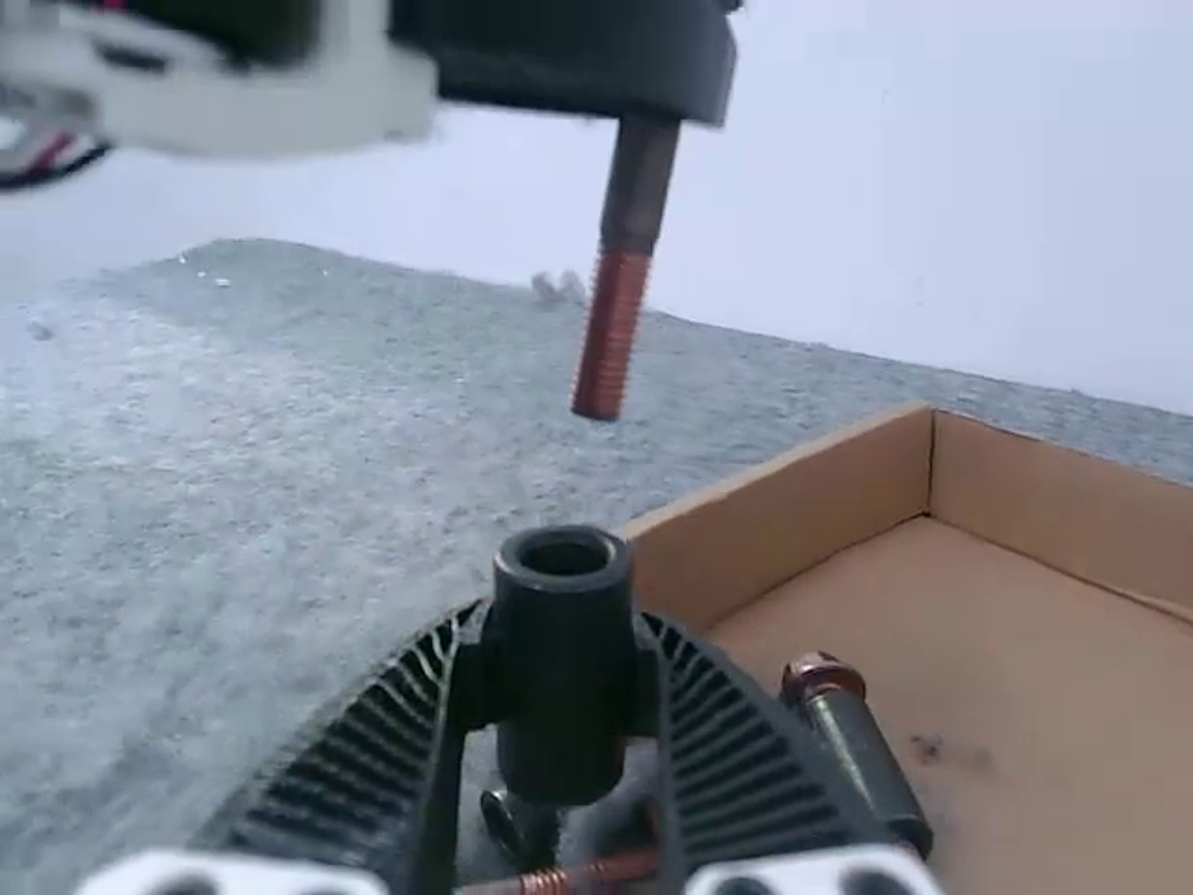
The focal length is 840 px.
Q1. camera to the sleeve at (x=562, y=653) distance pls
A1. Around 11.0 cm.

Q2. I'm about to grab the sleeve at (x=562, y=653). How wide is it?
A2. Approximately 2.0 cm.

